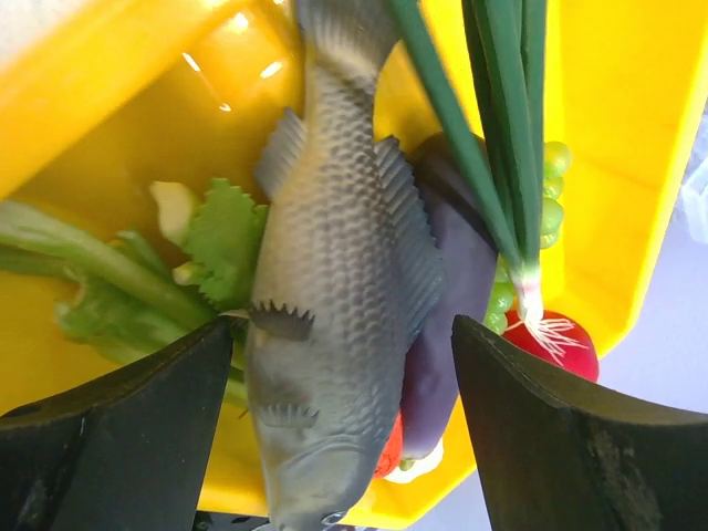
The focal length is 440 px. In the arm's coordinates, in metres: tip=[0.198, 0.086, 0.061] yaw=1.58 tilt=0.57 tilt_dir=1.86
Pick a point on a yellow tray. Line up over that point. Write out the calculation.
Yellow tray: pixel (631, 133)
Where the gripper would land: (339, 325)
Offset right in the image: about 0.158 m
Offset up in the image: about 0.029 m
Image right, in the arm's axes = (cos(yaw), sin(yaw)) = (cos(1.58), sin(1.58)) = (-0.009, 1.000)
Image up, in the arm's axes = (-sin(yaw), cos(yaw)) = (-1.000, -0.009)
Move = offset right * image right + offset up * image up = 0.158 * (-0.009, 1.000) + 0.029 * (-1.000, -0.009) = (-0.030, 0.158) m
Target = tip + move = (0.198, 0.086) + (-0.030, 0.158) = (0.168, 0.244) m
Distance to move = sqrt((-0.030)^2 + 0.158^2) = 0.161 m
Lined up already (within 0.02 m)? 0.161 >= 0.02, so no
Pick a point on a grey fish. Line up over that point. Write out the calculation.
Grey fish: pixel (333, 277)
Where the gripper would land: (339, 325)
Offset right in the image: about -0.003 m
Offset up in the image: about 0.026 m
Image right, in the arm's axes = (cos(yaw), sin(yaw)) = (cos(1.58), sin(1.58)) = (-0.009, 1.000)
Image up, in the arm's axes = (-sin(yaw), cos(yaw)) = (-1.000, -0.009)
Move = offset right * image right + offset up * image up = -0.003 * (-0.009, 1.000) + 0.026 * (-1.000, -0.009) = (-0.026, -0.003) m
Target = tip + move = (0.198, 0.086) + (-0.026, -0.003) = (0.172, 0.083) m
Distance to move = sqrt((-0.026)^2 + (-0.003)^2) = 0.026 m
Lined up already (within 0.02 m)? 0.026 >= 0.02, so no
